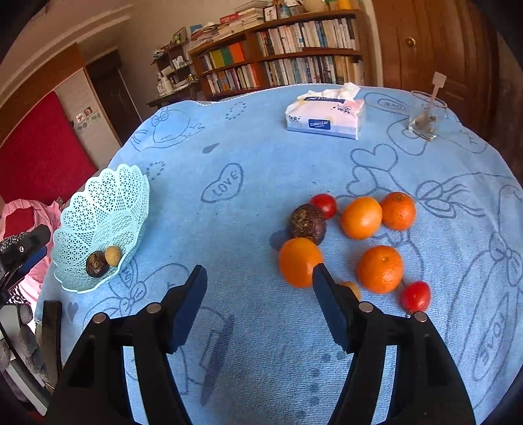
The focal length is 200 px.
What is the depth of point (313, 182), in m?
0.24
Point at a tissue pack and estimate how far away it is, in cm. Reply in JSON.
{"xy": [338, 117], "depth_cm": 26.3}
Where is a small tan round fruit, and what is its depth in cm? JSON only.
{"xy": [113, 254], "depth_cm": 21.6}
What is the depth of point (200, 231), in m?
0.23
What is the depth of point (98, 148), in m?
2.43
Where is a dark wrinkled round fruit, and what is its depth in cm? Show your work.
Location: (307, 223)
Endpoints: (290, 217), (326, 228)
Apparent size = √((326 − 290)² + (228 − 217)²) = 38 px
Real size ≈ 3.4 cm
Distance = focal length × real size ÷ apparent size = 200 × 3.4 ÷ 38 = 17.9 cm
